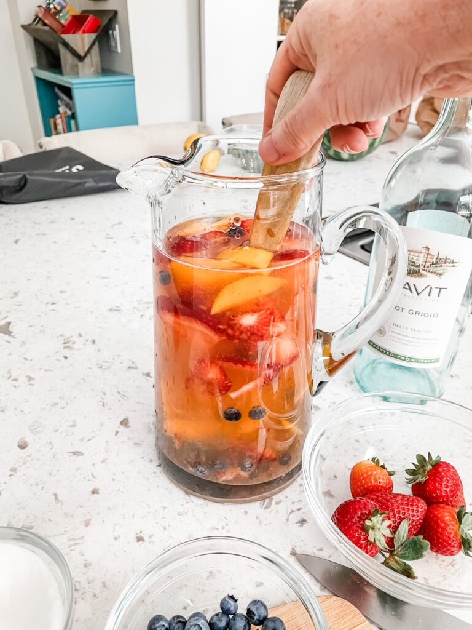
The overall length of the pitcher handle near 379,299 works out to 133 millimetres.
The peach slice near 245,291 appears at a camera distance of 456 millimetres.
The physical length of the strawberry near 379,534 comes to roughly 60 millimetres.
